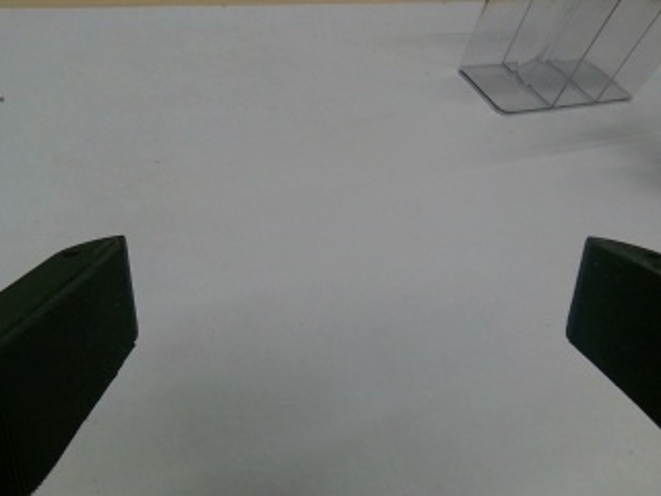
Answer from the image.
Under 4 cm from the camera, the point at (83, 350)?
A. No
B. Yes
A.
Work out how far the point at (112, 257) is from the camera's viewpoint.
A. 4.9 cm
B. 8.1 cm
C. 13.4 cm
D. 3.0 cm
B.
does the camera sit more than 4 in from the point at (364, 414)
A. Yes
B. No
A.
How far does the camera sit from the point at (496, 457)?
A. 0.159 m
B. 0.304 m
A.
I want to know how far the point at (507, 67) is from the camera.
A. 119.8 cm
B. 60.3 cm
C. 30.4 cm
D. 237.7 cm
C.
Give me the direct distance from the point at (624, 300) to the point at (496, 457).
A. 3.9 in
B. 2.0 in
A.
